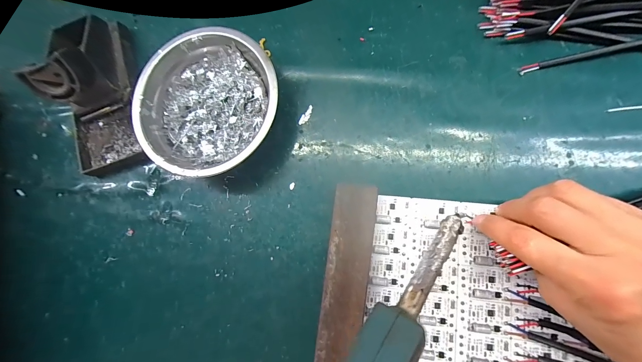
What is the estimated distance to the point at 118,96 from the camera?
26.9 cm

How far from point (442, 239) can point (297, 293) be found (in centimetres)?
13.1

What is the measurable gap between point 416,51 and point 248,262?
0.246m

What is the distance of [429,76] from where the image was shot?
24.5 cm

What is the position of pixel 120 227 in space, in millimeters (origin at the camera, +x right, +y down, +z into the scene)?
(-197, 45, 267)

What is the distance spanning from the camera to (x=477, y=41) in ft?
0.792

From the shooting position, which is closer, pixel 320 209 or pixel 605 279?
pixel 605 279

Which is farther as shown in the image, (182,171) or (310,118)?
(310,118)

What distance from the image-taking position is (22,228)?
0.948 ft

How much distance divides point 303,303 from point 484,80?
0.818ft

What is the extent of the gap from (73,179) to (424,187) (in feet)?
1.125

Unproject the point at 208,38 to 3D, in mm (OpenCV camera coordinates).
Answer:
(-99, -125, 239)

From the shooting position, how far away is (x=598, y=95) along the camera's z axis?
225 millimetres

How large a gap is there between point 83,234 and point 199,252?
12.4cm

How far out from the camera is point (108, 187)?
0.271 m

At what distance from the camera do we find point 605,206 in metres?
0.158

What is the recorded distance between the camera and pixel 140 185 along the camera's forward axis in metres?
0.265

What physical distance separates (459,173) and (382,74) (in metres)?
0.111

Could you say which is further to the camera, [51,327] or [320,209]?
[51,327]

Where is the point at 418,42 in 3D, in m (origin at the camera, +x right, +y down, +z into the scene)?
(0.090, -0.127, 0.250)

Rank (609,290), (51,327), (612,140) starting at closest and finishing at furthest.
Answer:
(609,290) < (612,140) < (51,327)

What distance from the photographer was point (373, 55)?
0.253 meters

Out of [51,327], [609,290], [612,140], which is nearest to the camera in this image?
[609,290]
